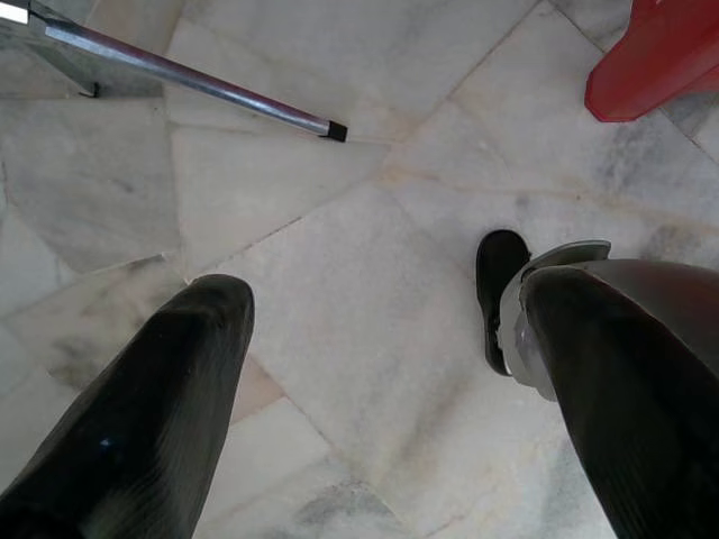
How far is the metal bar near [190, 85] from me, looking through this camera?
46.0 cm
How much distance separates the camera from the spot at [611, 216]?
60.8 cm
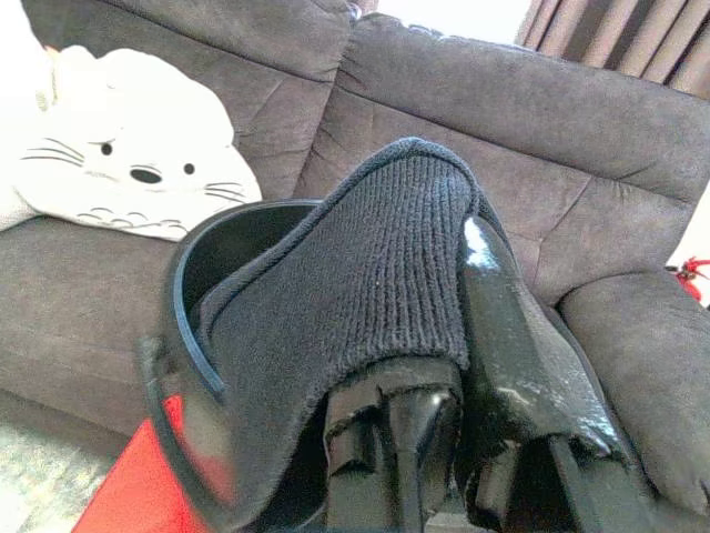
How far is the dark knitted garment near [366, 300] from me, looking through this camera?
6.6 cm
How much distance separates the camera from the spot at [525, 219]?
99.5 cm
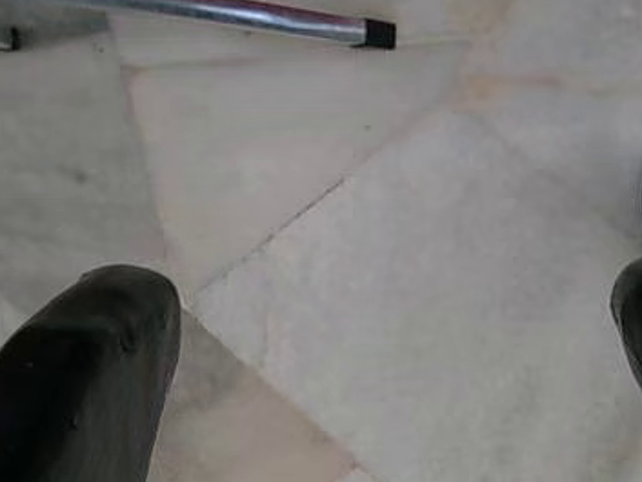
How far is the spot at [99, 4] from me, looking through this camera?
48.4 cm
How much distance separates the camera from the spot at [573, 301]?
61.5 cm
